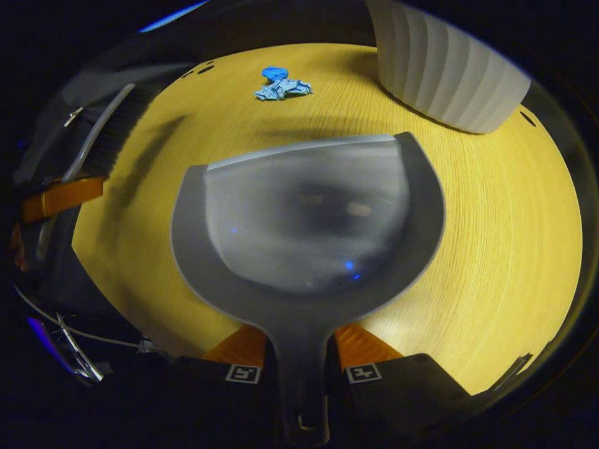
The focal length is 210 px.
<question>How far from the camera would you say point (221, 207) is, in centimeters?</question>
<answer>roughly 16.9cm</answer>
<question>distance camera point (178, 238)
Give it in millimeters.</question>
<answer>roughly 138mm</answer>
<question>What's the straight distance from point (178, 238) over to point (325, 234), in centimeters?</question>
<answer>roughly 11.6cm</answer>
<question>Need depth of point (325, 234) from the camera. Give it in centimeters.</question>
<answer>roughly 14.8cm</answer>
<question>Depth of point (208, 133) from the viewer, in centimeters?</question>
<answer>roughly 20.8cm</answer>
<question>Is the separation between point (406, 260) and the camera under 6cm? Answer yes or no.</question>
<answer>no</answer>
